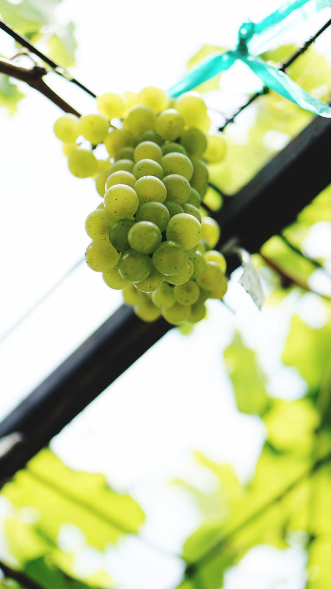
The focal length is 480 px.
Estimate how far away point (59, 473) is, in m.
0.418
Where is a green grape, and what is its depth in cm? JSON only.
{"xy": [199, 176], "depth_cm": 27.5}
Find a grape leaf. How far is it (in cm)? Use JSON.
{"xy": [246, 378], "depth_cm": 43.4}
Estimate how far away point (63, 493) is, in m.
0.415
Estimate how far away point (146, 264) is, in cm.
22.2
